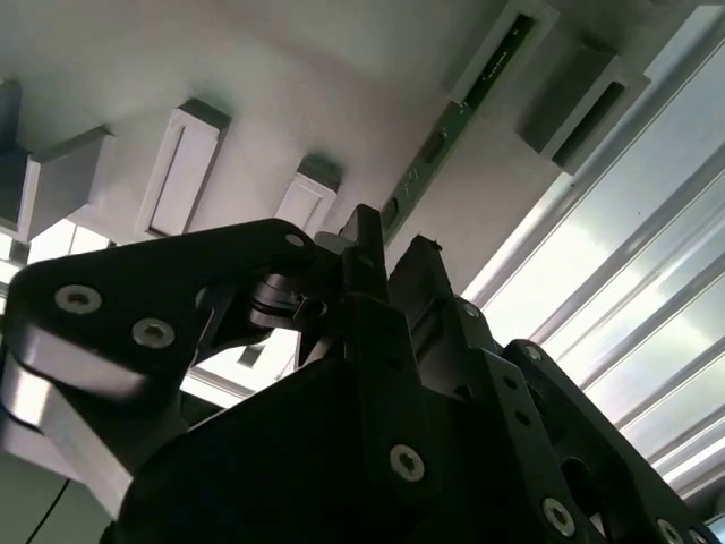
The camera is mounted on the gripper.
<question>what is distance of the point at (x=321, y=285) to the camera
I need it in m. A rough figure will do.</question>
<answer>0.11 m</answer>
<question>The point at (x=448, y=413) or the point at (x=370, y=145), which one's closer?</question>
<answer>The point at (x=448, y=413)</answer>
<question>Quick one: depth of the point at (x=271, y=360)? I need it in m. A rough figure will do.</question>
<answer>0.24 m</answer>
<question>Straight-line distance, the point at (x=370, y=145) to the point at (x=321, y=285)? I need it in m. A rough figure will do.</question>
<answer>0.08 m</answer>
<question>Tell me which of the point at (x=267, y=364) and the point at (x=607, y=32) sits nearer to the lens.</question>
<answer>The point at (x=607, y=32)</answer>
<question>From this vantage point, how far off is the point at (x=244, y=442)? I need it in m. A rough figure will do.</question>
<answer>0.07 m</answer>
